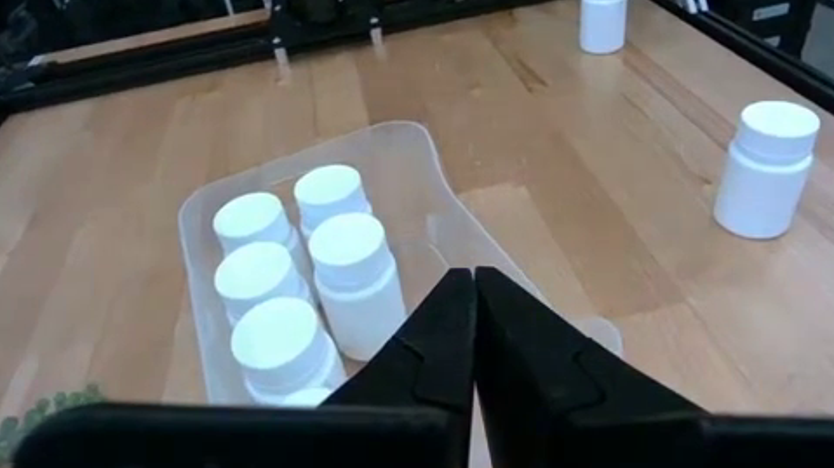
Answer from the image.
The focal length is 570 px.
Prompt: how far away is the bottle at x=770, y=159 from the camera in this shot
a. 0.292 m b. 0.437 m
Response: a.

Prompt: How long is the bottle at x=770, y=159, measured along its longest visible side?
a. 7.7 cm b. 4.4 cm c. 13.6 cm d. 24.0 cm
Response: a.

